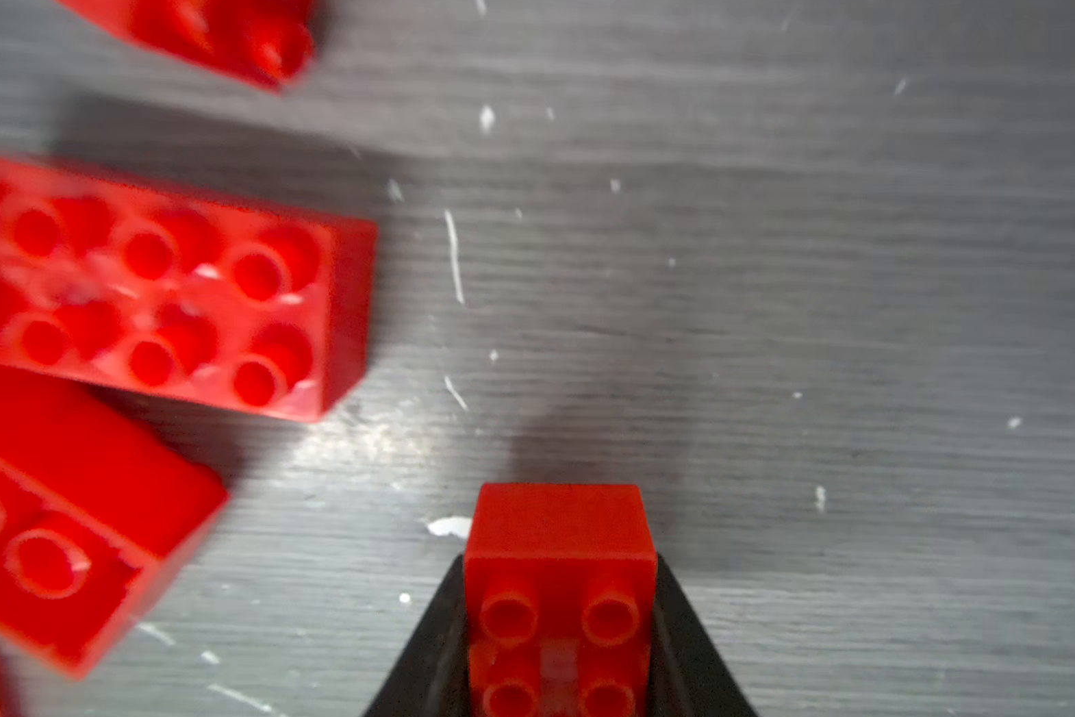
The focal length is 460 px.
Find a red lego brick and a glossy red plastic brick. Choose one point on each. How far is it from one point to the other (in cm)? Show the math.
Red lego brick: at (558, 550), depth ≈ 7.7 cm
Glossy red plastic brick: at (74, 513), depth ≈ 7.7 cm
Difference in the image plane ≈ 8.1 cm
Depth difference = 7.7 - 7.7 = 0.0 cm
Total distance = sqrt(difference in the image plane^2 + depth difference^2) = sqrt(8.1^2 + 0.0^2) = 8.1 cm
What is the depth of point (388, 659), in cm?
11.2
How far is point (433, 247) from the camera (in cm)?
8.9
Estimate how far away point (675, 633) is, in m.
0.070
